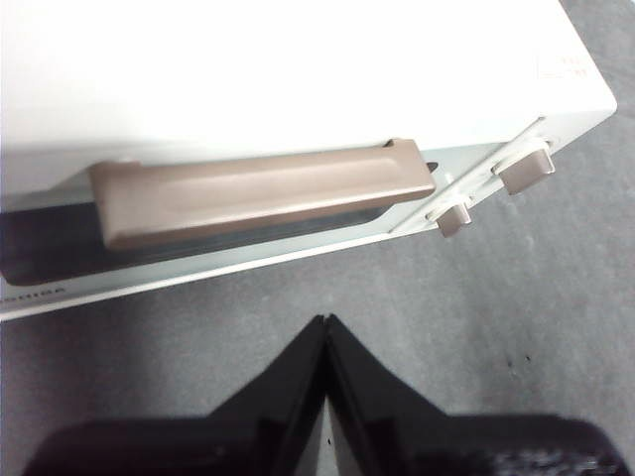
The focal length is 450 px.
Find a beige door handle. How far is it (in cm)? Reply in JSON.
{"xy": [157, 203], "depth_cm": 15.2}
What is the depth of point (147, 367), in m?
0.306
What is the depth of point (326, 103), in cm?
18.1
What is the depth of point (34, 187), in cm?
15.5
